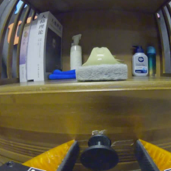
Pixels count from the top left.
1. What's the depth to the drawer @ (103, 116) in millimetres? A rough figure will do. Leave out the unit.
127
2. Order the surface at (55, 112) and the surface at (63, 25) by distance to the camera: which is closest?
surface at (55, 112)
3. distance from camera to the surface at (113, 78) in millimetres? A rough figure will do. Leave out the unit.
148
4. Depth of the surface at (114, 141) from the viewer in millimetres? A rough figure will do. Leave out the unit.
129
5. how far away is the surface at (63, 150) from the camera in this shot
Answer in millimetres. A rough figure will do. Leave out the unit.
115
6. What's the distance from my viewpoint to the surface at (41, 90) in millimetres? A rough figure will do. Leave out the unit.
137
